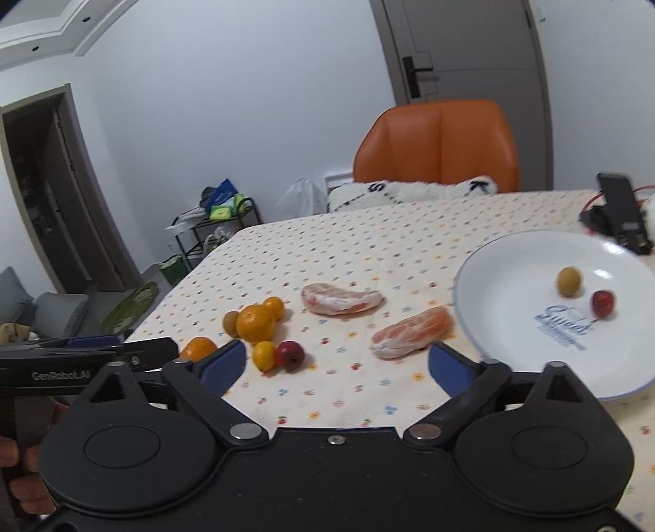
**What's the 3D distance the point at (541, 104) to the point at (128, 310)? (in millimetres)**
3256

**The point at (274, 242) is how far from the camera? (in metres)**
0.512

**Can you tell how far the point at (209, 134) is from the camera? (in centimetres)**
177.1

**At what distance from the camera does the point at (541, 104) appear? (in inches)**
48.3

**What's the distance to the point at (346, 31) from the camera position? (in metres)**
1.288

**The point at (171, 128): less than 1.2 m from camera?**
No

